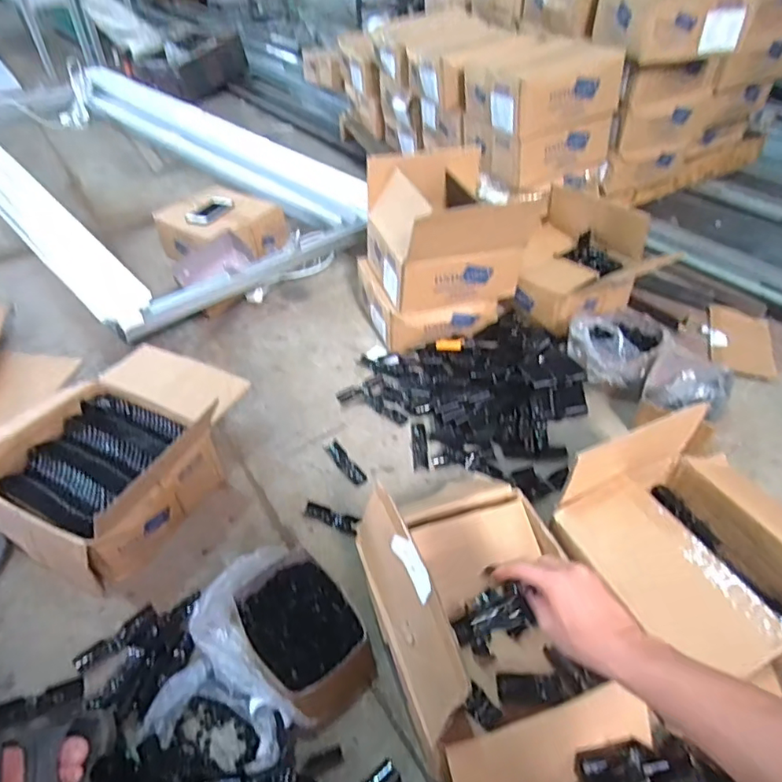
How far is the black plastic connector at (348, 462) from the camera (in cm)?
114.0
